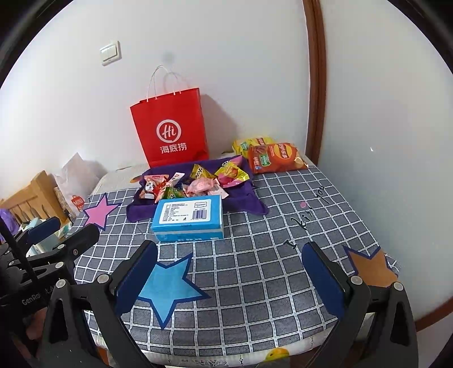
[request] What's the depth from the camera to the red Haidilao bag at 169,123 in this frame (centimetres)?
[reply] approx. 50.6cm
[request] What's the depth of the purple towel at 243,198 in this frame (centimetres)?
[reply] approx. 42.7cm
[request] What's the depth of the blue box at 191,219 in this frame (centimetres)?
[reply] approx. 35.4cm
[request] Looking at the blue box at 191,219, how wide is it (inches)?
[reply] approx. 3.9in
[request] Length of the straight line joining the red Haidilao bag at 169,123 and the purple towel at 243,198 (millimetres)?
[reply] approx. 339mm
